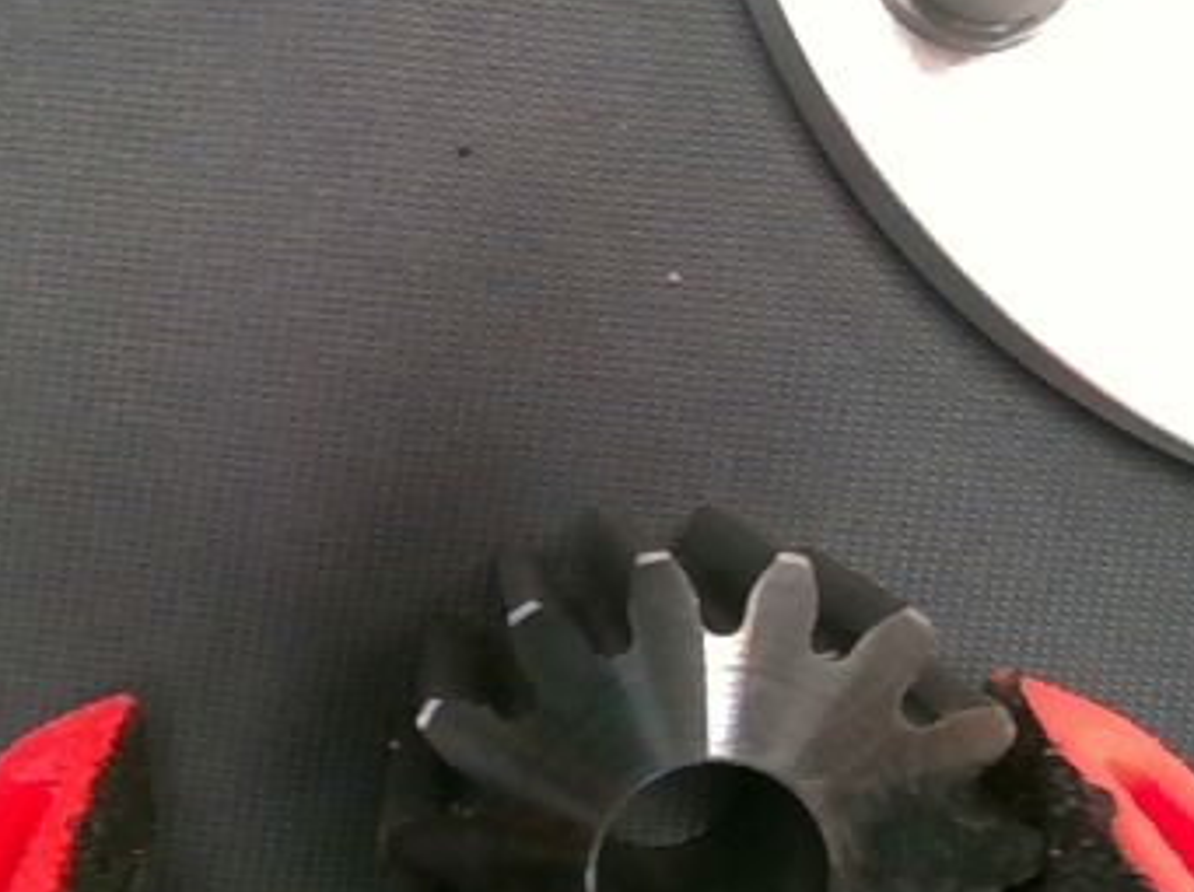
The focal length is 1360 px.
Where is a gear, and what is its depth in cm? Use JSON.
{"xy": [691, 837], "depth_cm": 9.8}
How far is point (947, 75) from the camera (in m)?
0.098
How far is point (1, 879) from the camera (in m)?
0.081
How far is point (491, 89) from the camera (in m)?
0.104
